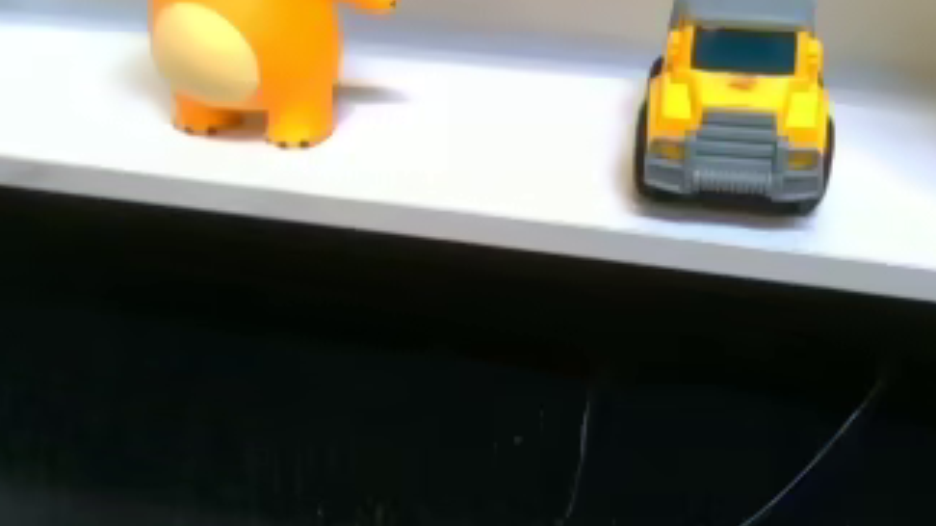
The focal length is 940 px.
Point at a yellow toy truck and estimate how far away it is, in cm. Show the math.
Position in the image: (732, 143)
Endpoints: (655, 67), (821, 83)
Apparent size = sqrt((821 - 655)^2 + (83 - 67)^2) = 167 px
Physical size: about 5.3 cm
Depth = focal length * physical size / apparent size = 940 * 5.3 / 167 = 29.8 cm
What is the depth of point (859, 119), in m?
0.390
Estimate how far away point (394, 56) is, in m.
0.439
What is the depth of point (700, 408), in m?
0.370
